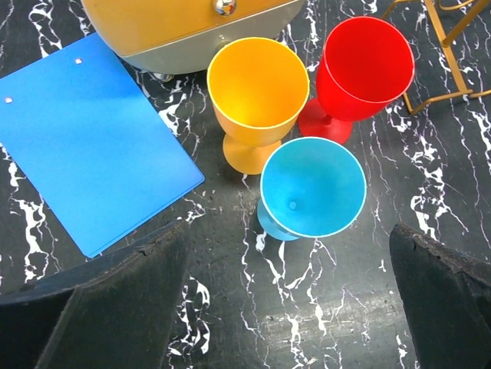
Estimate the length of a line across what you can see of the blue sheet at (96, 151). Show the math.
Physical size ≈ 23.1 cm
Edge pixels: (32, 64), (146, 220)
Apparent size = sqrt((146 - 32)^2 + (220 - 64)^2) = 193 px
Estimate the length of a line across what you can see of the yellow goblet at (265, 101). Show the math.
Physical size ≈ 8.0 cm
Edge pixels: (215, 114), (309, 91)
Apparent size = sqrt((309 - 215)^2 + (114 - 91)^2) = 97 px
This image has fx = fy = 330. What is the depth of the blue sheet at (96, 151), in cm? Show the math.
Depth = focal length * physical size / apparent size = 330 * 23.1 / 193 = 39.5 cm
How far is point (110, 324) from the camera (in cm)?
8.3
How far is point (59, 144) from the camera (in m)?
0.385
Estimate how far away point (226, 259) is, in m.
0.401
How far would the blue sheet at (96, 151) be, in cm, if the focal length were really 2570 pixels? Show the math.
Depth = focal length * physical size / apparent size = 2570 * 23.1 / 193 = 307.6 cm
